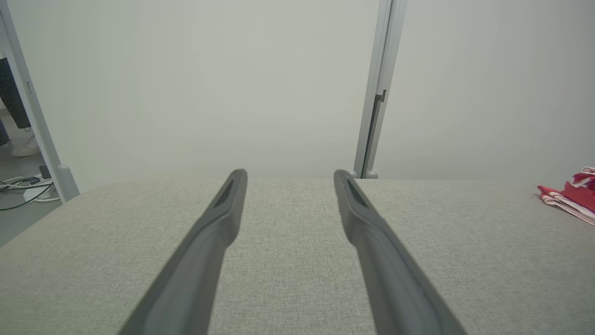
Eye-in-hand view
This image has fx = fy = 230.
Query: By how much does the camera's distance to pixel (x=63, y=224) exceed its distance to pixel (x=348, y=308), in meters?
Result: About 0.106 m
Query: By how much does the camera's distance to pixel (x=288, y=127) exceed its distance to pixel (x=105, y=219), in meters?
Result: About 0.384 m
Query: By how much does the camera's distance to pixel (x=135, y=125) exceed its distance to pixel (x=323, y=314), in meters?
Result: About 0.499 m
